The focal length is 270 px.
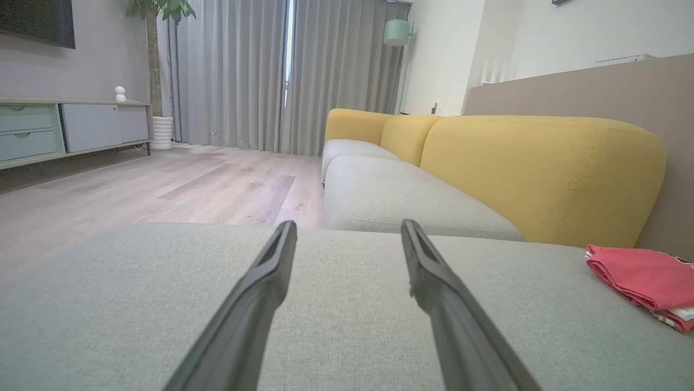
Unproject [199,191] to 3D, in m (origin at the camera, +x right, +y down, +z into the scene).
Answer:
(-0.968, -0.100, 1.726)

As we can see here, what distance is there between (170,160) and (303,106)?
1765mm

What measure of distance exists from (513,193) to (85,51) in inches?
125.01

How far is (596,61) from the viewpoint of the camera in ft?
3.862

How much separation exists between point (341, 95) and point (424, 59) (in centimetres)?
121.4

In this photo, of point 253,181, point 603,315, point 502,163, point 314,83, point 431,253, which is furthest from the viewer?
point 314,83

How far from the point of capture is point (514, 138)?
2.962 feet

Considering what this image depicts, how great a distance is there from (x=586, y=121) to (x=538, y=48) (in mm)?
1201

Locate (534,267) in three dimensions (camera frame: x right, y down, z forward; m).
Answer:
(0.311, 0.100, 0.432)

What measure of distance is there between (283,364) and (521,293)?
0.314 metres

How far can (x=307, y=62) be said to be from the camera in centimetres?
335.7

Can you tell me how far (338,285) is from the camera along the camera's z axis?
323 mm

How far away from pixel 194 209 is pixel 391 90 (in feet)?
9.855

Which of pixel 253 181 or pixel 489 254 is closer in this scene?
pixel 489 254

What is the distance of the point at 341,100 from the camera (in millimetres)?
3535

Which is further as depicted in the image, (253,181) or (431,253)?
(253,181)

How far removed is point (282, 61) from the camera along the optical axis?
3325 mm

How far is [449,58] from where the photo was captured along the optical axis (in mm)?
2094

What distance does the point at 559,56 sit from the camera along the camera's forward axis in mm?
1384

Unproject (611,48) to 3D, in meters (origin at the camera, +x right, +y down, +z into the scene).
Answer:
(1.184, -0.711, 1.108)

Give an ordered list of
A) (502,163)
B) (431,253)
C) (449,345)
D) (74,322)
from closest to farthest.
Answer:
1. (449,345)
2. (431,253)
3. (74,322)
4. (502,163)

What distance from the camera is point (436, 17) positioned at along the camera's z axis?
2.450 metres

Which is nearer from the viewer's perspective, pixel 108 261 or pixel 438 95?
pixel 108 261
